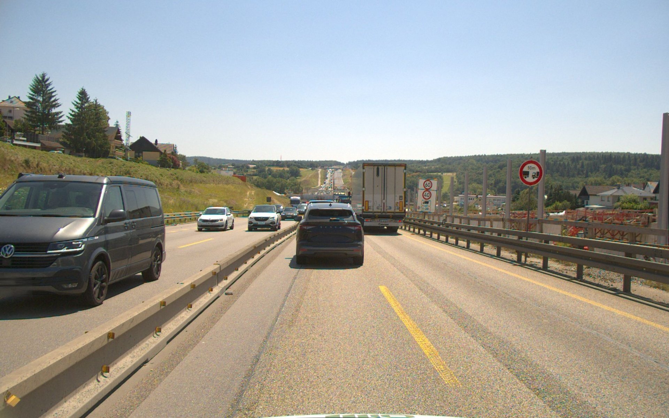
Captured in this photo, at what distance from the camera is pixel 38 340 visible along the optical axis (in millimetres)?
6285

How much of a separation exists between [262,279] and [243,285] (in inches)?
37.1

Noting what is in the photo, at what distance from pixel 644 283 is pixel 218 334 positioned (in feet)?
30.1

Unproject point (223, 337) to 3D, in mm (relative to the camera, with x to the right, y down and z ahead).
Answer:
(-1413, 1518, 6818)

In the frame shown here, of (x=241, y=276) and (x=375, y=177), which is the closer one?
(x=241, y=276)

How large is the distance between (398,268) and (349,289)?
3919 millimetres

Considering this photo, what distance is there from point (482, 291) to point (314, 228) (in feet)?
15.9

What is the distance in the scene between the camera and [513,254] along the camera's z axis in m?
19.1

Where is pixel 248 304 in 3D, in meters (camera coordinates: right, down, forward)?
(-1.42, 1.47, 8.78)

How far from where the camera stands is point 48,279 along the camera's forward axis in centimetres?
849

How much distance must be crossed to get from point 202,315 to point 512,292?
18.7ft

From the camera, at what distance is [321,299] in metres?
9.52

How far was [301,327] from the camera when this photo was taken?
7.22m

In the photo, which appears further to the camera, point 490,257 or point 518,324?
point 490,257

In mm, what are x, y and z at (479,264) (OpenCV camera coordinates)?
(3832, 1557, 15485)

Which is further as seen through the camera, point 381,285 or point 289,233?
point 289,233

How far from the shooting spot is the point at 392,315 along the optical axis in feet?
26.5

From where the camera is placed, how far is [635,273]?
33.1ft

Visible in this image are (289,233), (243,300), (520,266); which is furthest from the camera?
(289,233)

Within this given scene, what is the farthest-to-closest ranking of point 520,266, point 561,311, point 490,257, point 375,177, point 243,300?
1. point 375,177
2. point 490,257
3. point 520,266
4. point 243,300
5. point 561,311

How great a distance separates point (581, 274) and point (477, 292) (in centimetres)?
388

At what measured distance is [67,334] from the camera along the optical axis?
662 centimetres

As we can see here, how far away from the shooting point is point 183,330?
6870 millimetres
